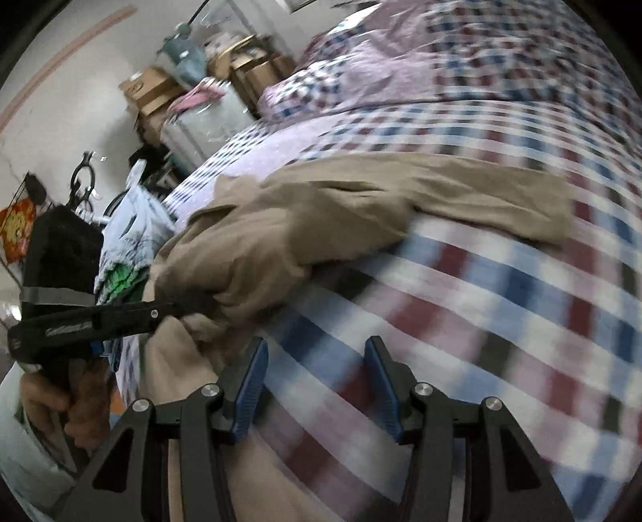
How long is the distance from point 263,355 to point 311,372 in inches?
1.38

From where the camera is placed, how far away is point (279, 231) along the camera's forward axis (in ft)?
0.50

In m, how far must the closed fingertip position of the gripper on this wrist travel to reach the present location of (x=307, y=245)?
0.06

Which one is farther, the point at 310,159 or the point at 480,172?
the point at 310,159

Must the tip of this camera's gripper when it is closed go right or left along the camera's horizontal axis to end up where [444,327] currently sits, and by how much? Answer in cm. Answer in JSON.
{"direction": "right", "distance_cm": 6.7}

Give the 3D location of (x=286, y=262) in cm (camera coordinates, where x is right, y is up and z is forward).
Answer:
(-1.9, 1.0, 15.1)

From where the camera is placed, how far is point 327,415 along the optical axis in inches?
4.45

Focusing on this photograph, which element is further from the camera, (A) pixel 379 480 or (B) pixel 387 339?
(B) pixel 387 339

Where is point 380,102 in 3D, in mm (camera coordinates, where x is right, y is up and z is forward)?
(124, 342, 378)

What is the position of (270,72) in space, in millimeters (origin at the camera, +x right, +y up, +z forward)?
(-257, 1142, 991)

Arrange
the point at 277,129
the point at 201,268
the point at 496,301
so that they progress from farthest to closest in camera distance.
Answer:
the point at 277,129
the point at 201,268
the point at 496,301

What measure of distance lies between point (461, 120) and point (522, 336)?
0.31 metres

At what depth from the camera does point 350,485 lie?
8.6 cm

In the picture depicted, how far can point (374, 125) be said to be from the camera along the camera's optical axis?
0.34 metres

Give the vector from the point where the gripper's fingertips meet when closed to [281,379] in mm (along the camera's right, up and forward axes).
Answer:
(-22, -23, 8)

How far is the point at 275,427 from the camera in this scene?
120 millimetres

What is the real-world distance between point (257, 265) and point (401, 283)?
0.09 metres

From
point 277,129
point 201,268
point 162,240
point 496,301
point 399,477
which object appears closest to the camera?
point 399,477

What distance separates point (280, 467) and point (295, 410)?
0.04 m

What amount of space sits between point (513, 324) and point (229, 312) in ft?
0.57

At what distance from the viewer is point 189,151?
1.02 metres

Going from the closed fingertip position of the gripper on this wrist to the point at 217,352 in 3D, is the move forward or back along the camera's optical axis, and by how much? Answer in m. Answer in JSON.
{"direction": "forward", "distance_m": 0.033}

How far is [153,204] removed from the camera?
41.8 centimetres

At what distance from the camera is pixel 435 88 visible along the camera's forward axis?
315mm

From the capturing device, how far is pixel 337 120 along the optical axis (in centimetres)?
42.5

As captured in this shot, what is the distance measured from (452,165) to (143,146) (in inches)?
75.40
